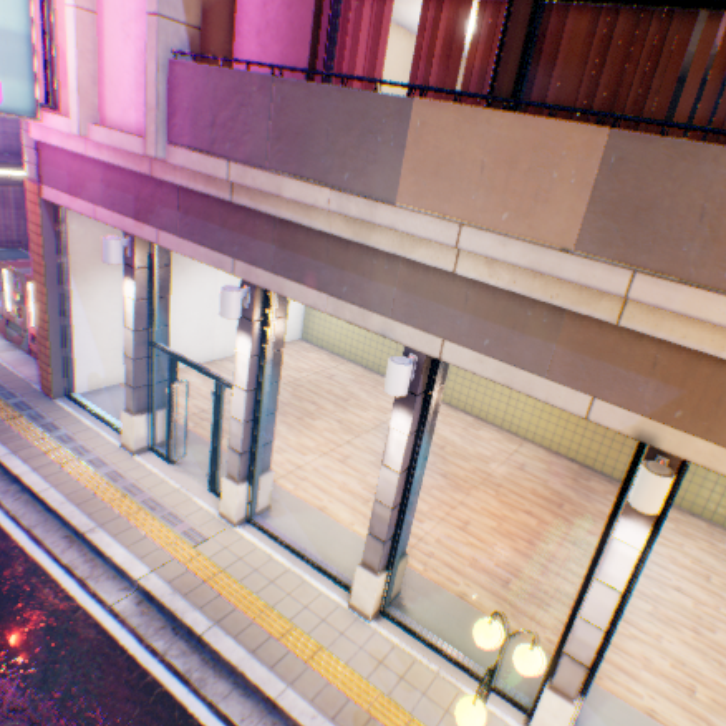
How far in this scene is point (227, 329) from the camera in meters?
15.4

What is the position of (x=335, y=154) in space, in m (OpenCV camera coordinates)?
(-0.28, -2.37, 6.11)

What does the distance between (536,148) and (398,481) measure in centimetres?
429

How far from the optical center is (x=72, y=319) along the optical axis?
11.9 metres

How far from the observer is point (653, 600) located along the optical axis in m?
8.84

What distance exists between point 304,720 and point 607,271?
20.0 ft

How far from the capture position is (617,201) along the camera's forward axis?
173 inches

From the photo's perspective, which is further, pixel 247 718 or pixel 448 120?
pixel 247 718

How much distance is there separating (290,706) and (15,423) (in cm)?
811

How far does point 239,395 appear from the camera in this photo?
8499 mm

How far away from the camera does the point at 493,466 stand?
40.1 ft

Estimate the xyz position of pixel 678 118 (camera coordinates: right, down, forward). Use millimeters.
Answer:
(3372, -2601, 5329)

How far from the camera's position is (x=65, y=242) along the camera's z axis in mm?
11194

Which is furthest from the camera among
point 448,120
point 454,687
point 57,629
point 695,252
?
point 57,629

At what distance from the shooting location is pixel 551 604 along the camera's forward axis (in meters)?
8.50

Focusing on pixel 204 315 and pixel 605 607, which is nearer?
pixel 605 607

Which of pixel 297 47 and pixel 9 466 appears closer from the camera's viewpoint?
pixel 297 47

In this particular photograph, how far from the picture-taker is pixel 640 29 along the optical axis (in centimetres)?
542

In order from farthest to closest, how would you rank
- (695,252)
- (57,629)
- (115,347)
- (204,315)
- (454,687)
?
(204,315), (115,347), (57,629), (454,687), (695,252)

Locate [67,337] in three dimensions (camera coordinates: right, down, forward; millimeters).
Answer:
(-6151, -539, 11907)

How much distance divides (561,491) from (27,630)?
32.3ft

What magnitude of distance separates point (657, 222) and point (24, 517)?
9.99m

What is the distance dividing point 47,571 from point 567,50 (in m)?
9.84
